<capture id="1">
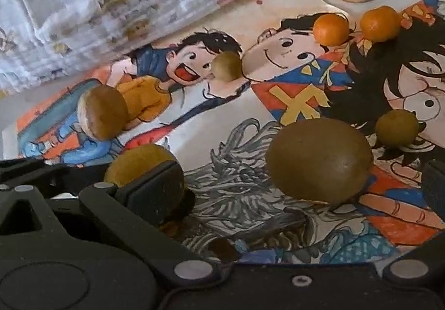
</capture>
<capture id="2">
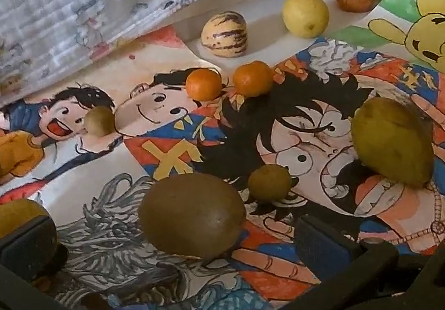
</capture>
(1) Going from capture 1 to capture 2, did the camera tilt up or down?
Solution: Up
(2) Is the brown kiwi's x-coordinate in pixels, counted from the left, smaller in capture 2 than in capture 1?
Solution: Yes
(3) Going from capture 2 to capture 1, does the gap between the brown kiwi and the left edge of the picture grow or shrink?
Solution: Grow
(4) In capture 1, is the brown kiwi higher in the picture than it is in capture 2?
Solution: Yes
